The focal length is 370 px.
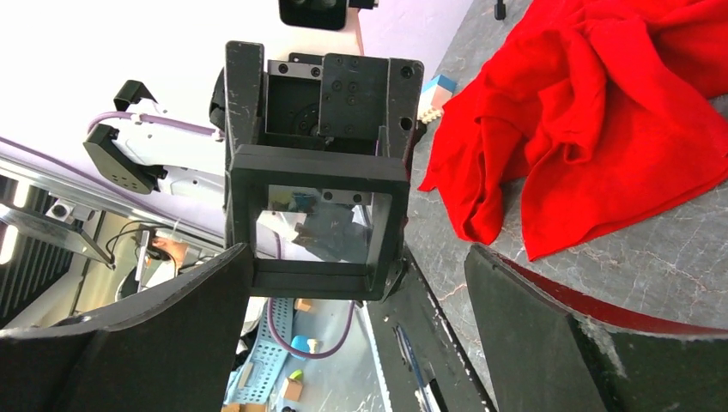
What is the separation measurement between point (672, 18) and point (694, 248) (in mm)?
154

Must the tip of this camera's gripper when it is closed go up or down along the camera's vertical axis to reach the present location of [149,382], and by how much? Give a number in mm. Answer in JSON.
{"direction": "down", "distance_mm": 20}

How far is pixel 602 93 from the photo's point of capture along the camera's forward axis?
27.4cm

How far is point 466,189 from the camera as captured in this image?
415 mm

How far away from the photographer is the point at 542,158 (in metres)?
0.31

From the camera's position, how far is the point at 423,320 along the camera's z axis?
424 millimetres

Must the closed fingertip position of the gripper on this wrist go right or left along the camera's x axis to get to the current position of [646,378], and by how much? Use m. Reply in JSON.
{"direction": "right", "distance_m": 0.044}

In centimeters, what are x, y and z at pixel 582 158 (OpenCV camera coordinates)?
(16.7, -3.7, 28.0)

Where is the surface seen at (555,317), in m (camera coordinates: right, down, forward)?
(0.042, 0.024, 0.080)

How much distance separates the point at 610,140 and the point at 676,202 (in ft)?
0.23

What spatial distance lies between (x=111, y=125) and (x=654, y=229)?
1.629ft

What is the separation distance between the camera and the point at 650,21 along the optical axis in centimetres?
25.3

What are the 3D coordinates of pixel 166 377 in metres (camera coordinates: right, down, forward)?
(-0.044, 0.038, 0.083)

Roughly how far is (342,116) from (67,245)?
2.981 ft

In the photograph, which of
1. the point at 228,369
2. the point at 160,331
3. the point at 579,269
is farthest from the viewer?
the point at 579,269

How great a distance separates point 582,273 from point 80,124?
2.946 feet

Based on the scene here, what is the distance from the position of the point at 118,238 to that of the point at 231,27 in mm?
554

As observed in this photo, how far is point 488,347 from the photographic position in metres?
0.12

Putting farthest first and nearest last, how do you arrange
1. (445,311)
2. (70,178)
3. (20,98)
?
(70,178)
(20,98)
(445,311)

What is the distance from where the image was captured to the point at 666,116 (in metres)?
0.23

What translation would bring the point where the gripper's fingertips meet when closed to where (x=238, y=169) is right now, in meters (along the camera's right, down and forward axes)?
(-0.044, -0.031, -0.014)

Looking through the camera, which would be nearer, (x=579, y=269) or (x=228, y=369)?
(x=228, y=369)

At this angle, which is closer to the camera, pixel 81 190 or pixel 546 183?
pixel 546 183

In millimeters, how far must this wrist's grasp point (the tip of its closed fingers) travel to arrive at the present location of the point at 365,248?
30

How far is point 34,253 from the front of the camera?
3.59 metres

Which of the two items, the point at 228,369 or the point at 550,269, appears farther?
the point at 550,269

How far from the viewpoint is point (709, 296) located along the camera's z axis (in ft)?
0.63
